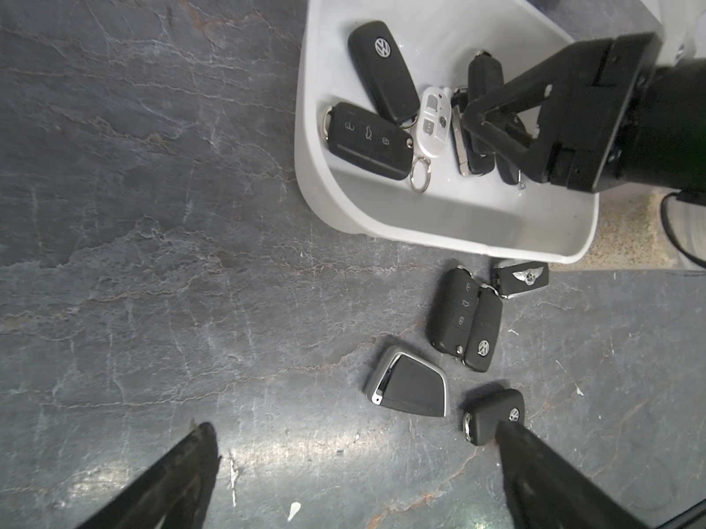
1. What's the camera depth reading for the spot at pixel (178, 370) in cm?
16.3 cm.
2. What's the camera depth reading for the spot at pixel (443, 410) in cm?
22.9 cm.
3. What's the camera depth reading for the spot at pixel (227, 218) in cm?
17.6 cm.
